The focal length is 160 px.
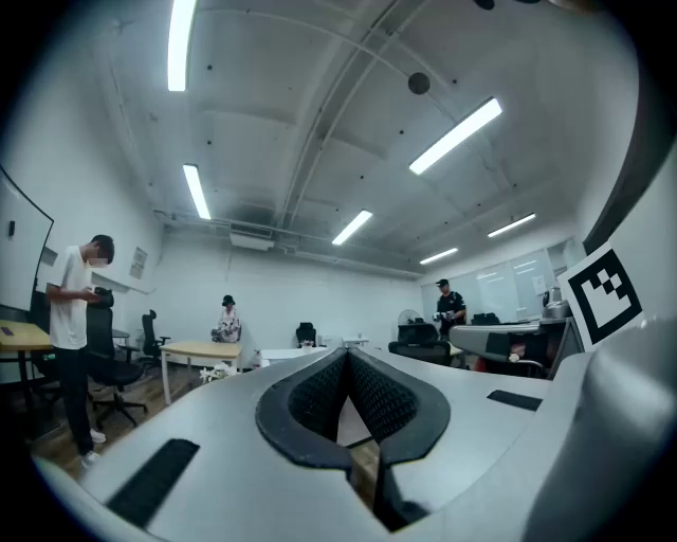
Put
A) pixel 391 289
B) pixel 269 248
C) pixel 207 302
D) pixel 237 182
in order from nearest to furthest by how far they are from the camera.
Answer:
pixel 237 182 → pixel 207 302 → pixel 269 248 → pixel 391 289

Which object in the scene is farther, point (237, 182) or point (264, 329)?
point (264, 329)

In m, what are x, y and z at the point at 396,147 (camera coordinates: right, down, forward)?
(0.938, -2.125, 2.267)

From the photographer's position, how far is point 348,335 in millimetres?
4649

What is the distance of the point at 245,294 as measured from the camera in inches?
147.01

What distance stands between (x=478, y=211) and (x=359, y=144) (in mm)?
4020

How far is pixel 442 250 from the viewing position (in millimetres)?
5655

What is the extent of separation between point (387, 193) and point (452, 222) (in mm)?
2732

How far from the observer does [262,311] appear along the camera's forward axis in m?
3.815

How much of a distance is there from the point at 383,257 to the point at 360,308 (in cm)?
224.2

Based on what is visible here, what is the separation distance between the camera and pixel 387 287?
5854 millimetres

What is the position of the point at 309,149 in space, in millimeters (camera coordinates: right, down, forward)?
(-530, -2013, 2250)

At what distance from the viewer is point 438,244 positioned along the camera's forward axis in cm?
577.4

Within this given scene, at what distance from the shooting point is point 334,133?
2020 mm

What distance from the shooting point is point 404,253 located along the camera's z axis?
20.701ft

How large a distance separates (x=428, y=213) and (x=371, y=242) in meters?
2.190

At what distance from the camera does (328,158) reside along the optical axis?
2.485 metres

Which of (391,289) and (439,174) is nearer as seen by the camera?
(439,174)

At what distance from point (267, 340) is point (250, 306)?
96.4 cm

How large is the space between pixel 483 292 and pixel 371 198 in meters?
4.865

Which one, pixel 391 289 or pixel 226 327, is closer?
pixel 226 327

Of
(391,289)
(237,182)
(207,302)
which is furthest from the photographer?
(391,289)

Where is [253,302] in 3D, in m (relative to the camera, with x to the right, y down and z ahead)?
(-2.266, 0.798, 3.776)
